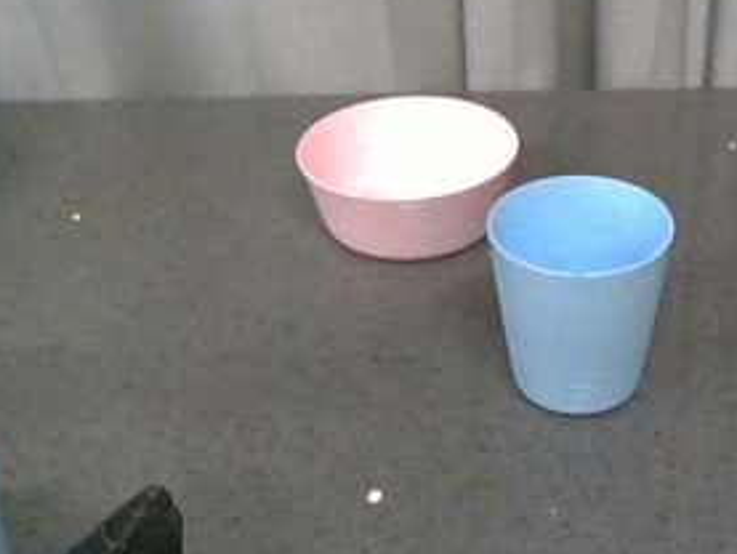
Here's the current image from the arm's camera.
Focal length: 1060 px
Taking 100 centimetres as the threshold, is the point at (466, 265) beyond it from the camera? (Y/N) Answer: N
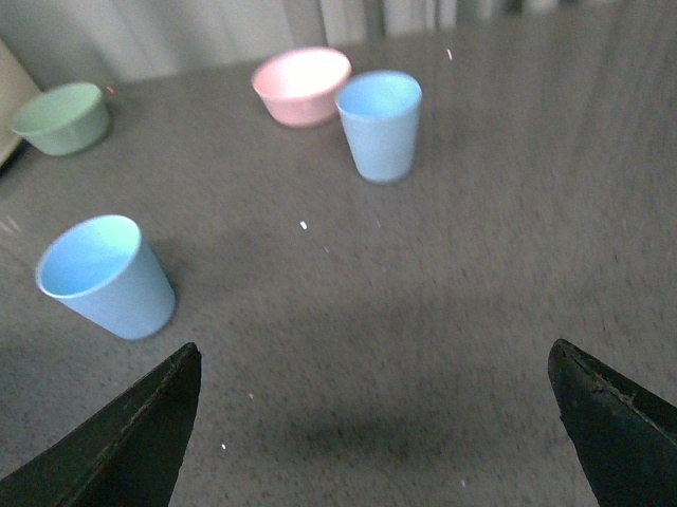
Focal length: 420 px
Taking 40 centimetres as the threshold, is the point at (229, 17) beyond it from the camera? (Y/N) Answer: Y
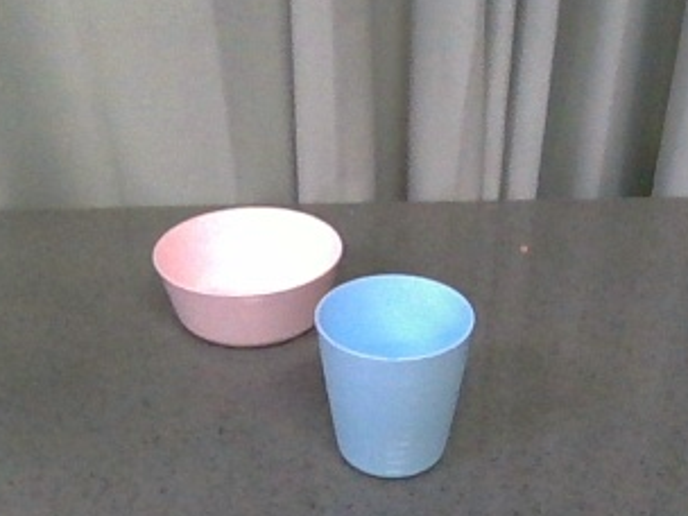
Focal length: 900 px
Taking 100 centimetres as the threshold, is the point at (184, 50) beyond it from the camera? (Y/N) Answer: N
